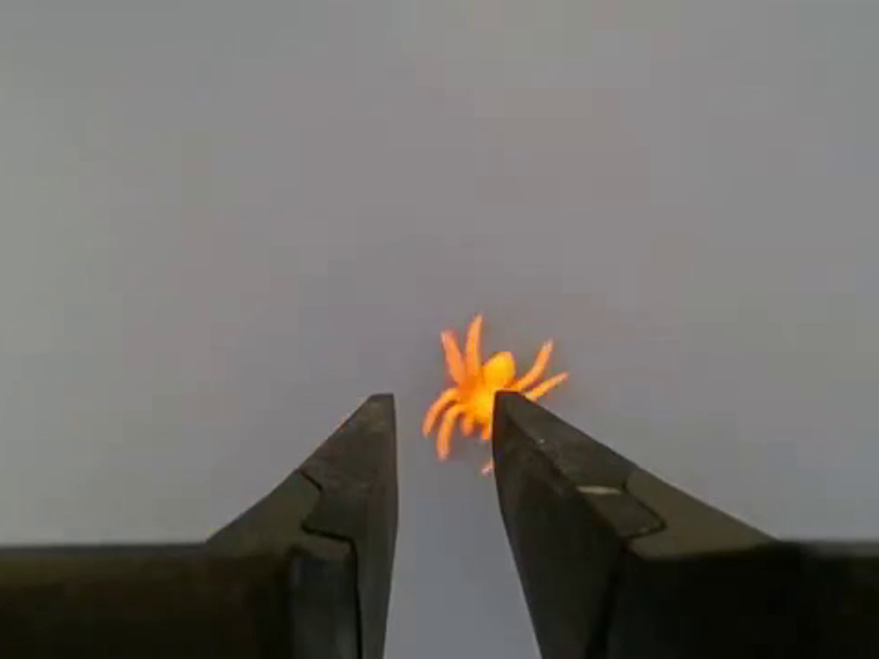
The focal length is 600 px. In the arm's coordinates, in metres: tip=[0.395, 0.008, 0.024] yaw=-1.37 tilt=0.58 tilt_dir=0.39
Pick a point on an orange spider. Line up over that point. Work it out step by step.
Orange spider: at (478, 381)
Where the gripper would land: (443, 432)
Offset right in the image ~ 0.007 m
Offset up in the image ~ 0.011 m
Image right, in the arm's axes = (cos(yaw), sin(yaw)) = (cos(-1.37), sin(-1.37)) = (0.199, -0.980)
Image up, in the arm's axes = (-sin(yaw), cos(yaw)) = (0.980, 0.199)
Move = offset right * image right + offset up * image up = 0.007 * (0.199, -0.980) + 0.011 * (0.980, 0.199) = (0.012, -0.005) m
Target = tip + move = (0.395, 0.008) + (0.012, -0.005) = (0.407, 0.003) m
Distance to move = sqrt(0.012**2 + (-0.005)**2) = 0.013 m
Lined up before moving (within 0.02 m)? 0.013 < 0.02, so yes
